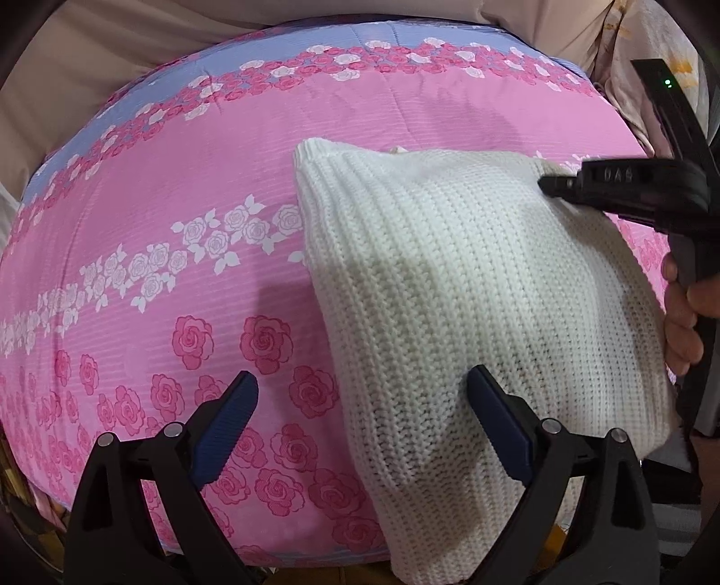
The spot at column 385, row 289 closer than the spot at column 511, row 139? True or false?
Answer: True.
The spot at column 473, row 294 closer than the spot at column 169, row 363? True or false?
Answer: True.
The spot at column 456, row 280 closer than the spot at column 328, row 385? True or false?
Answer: True.
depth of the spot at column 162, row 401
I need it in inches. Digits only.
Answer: 6.0
